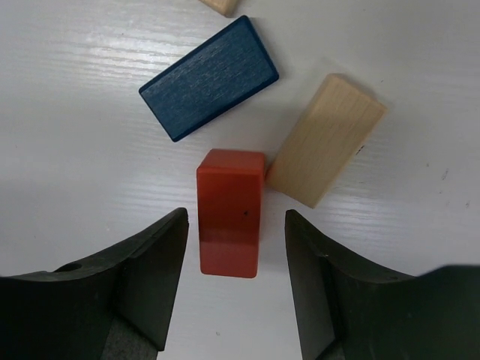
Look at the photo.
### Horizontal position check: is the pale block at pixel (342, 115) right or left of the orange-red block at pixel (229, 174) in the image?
right

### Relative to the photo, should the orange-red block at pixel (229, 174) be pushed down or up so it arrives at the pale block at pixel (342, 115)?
up

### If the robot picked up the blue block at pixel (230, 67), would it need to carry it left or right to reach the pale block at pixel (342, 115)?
right

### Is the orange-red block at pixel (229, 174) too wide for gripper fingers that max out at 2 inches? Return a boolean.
False

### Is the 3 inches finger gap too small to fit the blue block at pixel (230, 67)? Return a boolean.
False

